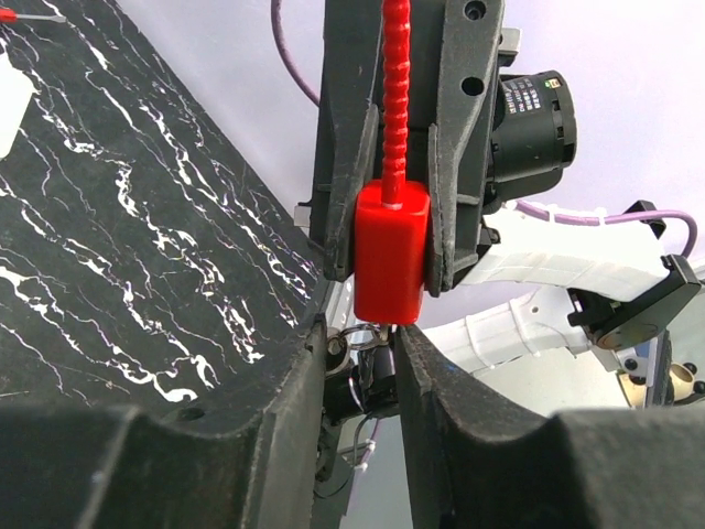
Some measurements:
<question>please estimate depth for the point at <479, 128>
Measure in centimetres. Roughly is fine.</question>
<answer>about 18 cm</answer>
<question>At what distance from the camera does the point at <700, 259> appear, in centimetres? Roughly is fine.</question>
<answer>about 73 cm</answer>
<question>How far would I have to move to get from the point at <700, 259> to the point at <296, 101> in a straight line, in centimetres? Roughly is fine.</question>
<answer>about 67 cm</answer>
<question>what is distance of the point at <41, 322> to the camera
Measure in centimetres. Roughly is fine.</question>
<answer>about 38 cm</answer>
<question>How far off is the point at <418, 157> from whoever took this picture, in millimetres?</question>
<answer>about 178 mm</answer>
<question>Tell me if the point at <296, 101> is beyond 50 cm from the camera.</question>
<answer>yes</answer>
